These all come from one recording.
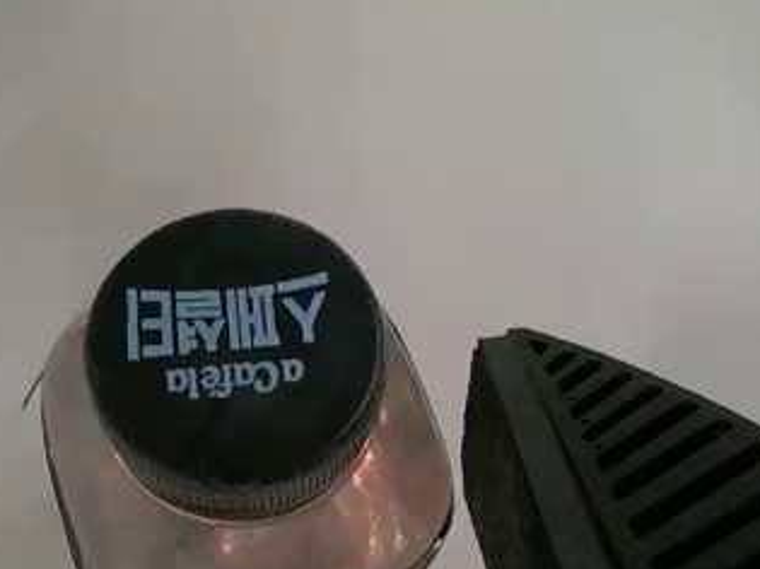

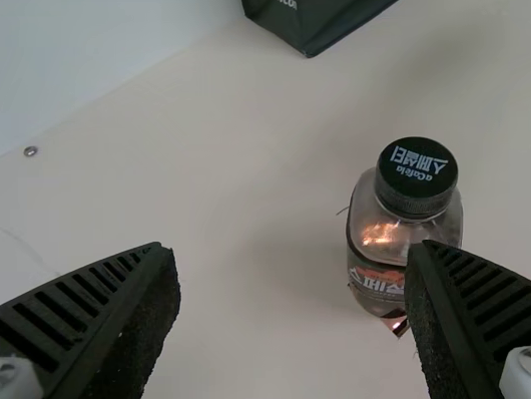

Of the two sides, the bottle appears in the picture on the right.
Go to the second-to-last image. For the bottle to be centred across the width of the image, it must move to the right.
